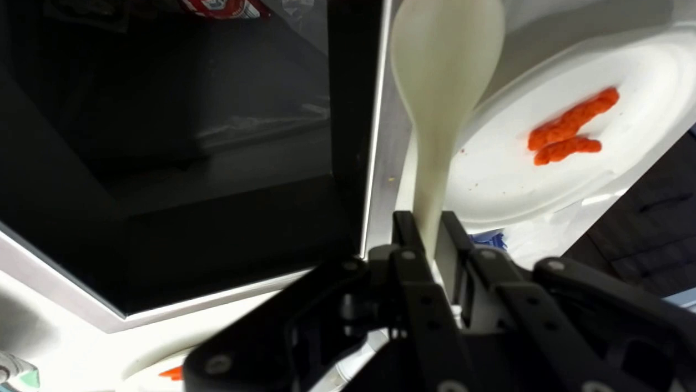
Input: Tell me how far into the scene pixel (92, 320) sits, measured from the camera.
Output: 0.235 metres.
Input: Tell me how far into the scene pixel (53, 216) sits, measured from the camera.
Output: 0.192 metres.
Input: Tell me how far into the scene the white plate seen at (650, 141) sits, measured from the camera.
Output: 0.226 metres.
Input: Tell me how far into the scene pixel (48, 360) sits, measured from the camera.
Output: 0.263 metres.
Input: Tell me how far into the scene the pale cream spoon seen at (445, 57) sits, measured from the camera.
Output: 0.138 metres.
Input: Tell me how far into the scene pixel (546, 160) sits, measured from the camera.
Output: 0.220 metres.
